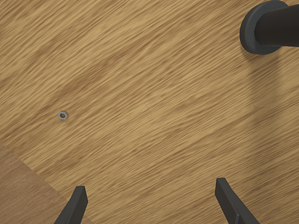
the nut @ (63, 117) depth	35.4 centimetres
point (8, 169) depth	112.6 centimetres
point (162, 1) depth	29.8 centimetres
